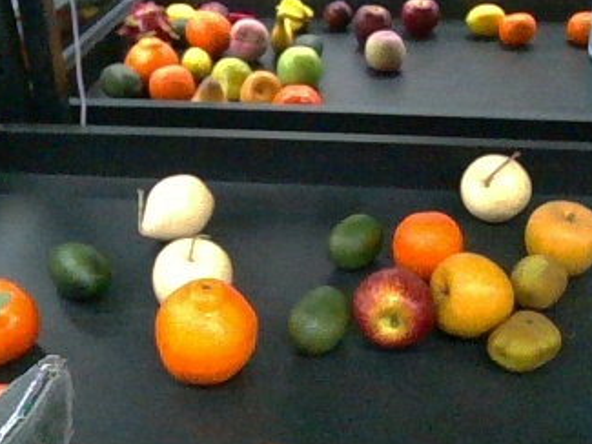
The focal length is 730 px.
Find how much deeper the spot at pixel (62, 281) is than the spot at pixel (388, 433) in this image. In centimeters, please. No need to be exact. Leave out the unit. Answer: 14
Compare the spot at pixel (235, 80) with the spot at pixel (339, 124): which one is closer to the camera? Answer: spot at pixel (339, 124)
Find out if the spot at pixel (299, 386) is farther than 45 centimetres from the camera
Write 1 for yes and 0 for no. Answer: 1
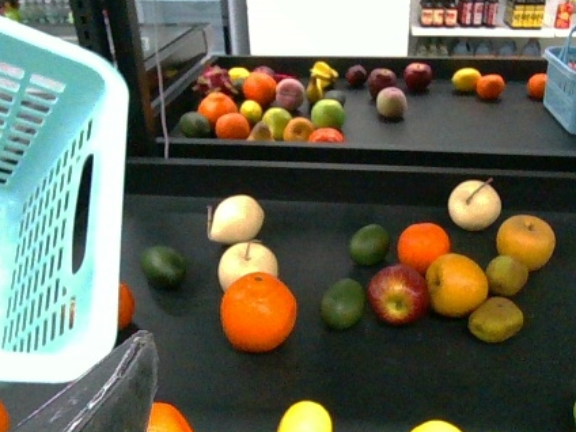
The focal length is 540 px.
Find how much deeper the spot at pixel (423, 409) is than the spot at pixel (41, 368) in this image. In centimeters, please. No need to be exact. Leave out the unit. Answer: 27
Compare the spot at pixel (143, 98) with the spot at pixel (294, 113): which one is closer to the camera? Answer: spot at pixel (143, 98)
Find out if the spot at pixel (165, 144) is farther than 50 centimetres from the camera
Write 1 for yes and 0 for no. Answer: 1
